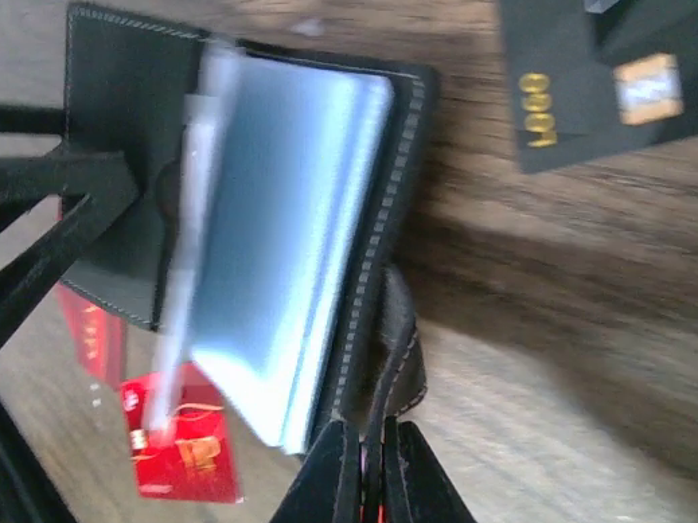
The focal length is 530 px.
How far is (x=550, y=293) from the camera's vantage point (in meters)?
0.107

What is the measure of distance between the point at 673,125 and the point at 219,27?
149 mm

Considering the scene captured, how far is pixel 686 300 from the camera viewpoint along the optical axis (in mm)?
91

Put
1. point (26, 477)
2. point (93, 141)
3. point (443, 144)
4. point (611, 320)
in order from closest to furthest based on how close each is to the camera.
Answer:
1. point (611, 320)
2. point (443, 144)
3. point (93, 141)
4. point (26, 477)

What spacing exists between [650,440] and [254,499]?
134 mm

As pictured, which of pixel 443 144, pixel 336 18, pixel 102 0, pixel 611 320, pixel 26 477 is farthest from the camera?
pixel 26 477

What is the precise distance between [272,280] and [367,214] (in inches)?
1.28

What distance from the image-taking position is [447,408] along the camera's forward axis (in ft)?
0.414

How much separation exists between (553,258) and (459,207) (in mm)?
25

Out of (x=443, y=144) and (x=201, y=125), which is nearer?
(x=443, y=144)

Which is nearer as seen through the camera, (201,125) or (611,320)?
(611,320)

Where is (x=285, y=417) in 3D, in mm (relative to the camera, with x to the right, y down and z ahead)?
(-16, 39, 132)

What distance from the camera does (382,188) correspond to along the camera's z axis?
114 millimetres

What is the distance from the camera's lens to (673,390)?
0.304ft

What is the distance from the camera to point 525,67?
0.109 meters

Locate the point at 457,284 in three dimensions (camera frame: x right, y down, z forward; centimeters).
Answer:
(2.6, 0.5, 12.3)

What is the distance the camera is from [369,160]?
112 millimetres

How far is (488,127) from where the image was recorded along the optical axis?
115mm

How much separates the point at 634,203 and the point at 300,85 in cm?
7.6

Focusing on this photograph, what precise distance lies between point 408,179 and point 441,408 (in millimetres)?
56

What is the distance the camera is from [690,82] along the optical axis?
8.8cm

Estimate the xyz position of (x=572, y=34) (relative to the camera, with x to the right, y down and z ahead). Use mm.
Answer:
(44, -45, 102)
